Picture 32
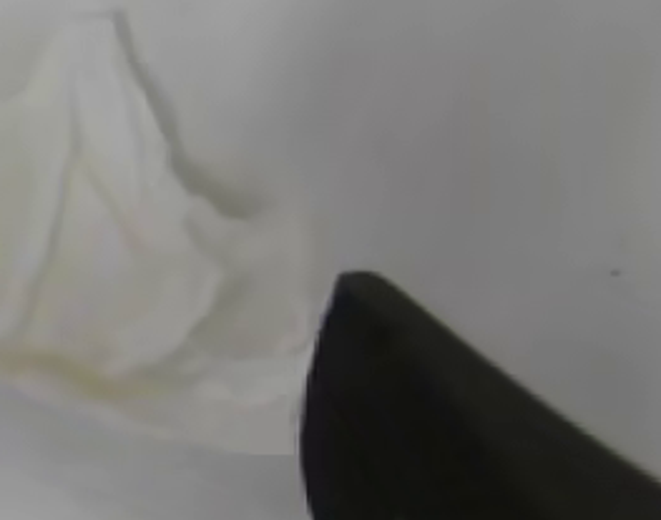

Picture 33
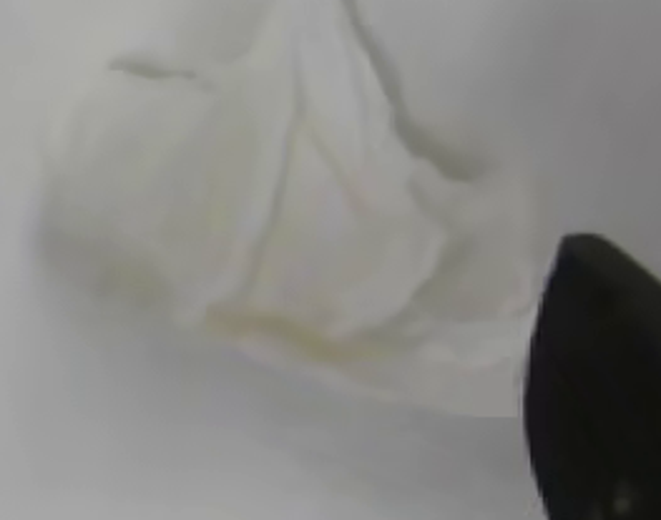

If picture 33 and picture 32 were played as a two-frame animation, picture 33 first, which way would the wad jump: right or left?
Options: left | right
left
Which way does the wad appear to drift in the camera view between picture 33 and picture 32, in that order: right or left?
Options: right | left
left
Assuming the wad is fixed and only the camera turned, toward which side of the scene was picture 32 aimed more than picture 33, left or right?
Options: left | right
right
